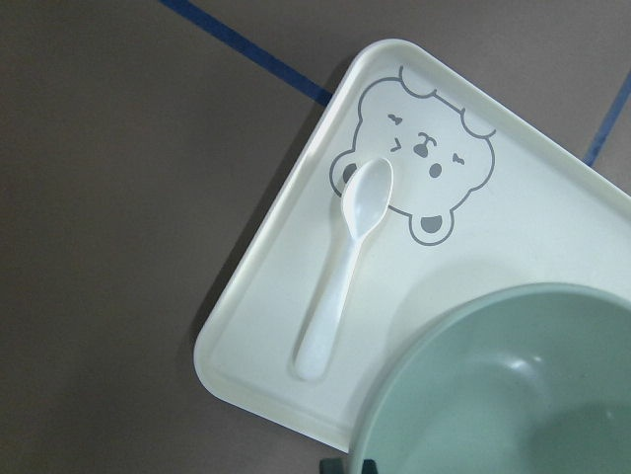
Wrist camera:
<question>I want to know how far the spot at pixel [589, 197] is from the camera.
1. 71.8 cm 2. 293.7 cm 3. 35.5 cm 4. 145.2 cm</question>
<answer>3</answer>
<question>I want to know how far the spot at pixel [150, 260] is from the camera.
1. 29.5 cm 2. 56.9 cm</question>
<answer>1</answer>
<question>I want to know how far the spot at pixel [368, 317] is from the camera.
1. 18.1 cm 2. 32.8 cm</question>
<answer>2</answer>
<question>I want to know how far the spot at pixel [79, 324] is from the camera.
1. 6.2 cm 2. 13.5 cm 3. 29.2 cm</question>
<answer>3</answer>
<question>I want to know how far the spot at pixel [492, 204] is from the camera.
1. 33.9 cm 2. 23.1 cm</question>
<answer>1</answer>
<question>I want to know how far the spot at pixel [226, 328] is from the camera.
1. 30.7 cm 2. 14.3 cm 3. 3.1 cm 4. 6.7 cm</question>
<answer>1</answer>
